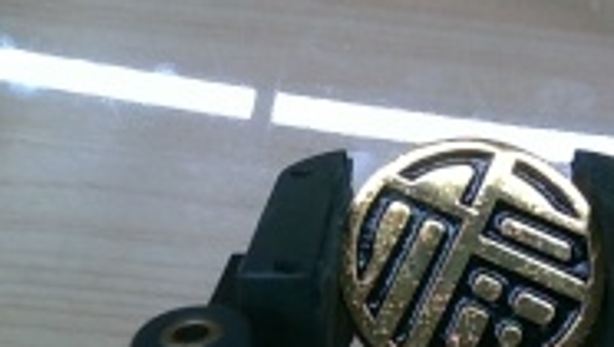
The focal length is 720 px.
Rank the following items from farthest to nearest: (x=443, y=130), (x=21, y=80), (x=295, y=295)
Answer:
(x=21, y=80), (x=443, y=130), (x=295, y=295)

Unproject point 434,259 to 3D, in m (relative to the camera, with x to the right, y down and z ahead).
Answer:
(0.015, 0.010, 0.086)

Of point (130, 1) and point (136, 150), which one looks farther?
point (130, 1)

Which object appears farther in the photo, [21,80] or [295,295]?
[21,80]

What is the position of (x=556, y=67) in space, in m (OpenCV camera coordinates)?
(0.064, -0.027, 0.177)

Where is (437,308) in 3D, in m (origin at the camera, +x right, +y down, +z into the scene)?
(0.015, 0.016, 0.084)

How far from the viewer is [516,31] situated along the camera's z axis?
7.21 inches

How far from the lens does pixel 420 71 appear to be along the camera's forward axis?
0.183 m

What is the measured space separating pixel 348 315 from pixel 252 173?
0.095m

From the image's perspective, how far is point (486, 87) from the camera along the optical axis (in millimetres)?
178

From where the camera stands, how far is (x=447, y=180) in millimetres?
89

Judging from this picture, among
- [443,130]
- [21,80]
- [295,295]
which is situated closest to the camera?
[295,295]

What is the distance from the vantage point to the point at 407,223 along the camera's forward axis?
8.8 centimetres

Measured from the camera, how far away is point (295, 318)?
0.073 m

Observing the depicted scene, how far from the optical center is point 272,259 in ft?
0.250

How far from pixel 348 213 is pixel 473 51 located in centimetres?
10.7

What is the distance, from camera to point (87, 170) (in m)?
0.184

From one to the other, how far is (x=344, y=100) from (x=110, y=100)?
61 mm

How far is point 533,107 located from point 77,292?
116mm

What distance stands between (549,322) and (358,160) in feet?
0.317

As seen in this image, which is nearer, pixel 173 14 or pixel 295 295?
pixel 295 295

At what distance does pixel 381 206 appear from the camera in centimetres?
8.9
